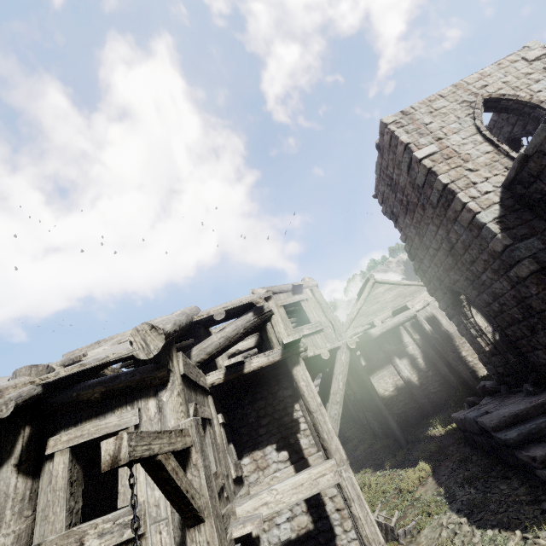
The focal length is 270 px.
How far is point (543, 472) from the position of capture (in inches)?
233

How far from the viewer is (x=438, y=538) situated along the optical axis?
21.4ft

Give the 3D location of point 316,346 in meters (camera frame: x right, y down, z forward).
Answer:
(1.56, 2.61, 9.66)

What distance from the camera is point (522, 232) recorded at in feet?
23.6

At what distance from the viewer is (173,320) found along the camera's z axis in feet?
17.6

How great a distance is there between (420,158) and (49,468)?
37.9 feet

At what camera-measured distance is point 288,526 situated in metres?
7.04

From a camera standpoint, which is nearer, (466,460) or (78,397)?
(78,397)

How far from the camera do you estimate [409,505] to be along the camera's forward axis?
8484 millimetres

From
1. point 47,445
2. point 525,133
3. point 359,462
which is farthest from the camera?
point 359,462

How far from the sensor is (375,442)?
15836mm

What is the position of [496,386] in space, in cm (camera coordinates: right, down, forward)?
(895, 454, 1095)

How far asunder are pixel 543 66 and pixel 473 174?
16.9ft

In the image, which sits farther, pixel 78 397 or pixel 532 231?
pixel 532 231

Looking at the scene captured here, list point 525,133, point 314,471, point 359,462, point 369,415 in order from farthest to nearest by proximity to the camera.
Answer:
point 369,415, point 359,462, point 525,133, point 314,471

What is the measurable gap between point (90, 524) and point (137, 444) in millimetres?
2881

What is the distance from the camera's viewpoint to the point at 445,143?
895cm

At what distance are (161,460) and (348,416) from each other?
1005 inches

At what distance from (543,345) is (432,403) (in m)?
9.60

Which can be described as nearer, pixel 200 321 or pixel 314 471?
pixel 314 471

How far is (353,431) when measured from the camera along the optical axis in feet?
66.5

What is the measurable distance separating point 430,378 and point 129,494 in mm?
16958

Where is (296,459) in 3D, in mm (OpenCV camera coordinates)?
(673, 5350, 7836)
